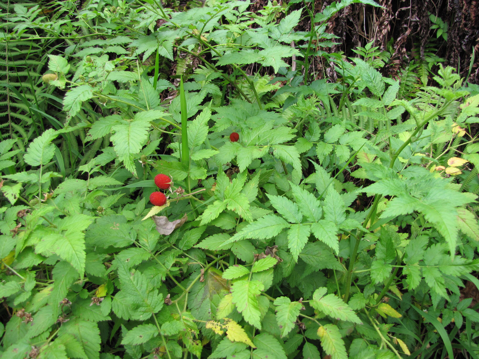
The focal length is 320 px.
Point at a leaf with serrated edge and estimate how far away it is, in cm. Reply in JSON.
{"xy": [248, 300], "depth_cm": 31.9}
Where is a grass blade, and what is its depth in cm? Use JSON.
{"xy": [184, 126], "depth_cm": 37.9}
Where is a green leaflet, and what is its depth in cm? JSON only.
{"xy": [129, 140], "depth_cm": 33.7}
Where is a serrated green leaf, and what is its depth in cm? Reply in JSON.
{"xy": [261, 229], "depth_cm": 32.6}
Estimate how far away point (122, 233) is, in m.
0.392
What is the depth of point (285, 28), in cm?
46.8
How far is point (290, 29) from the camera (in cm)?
46.3
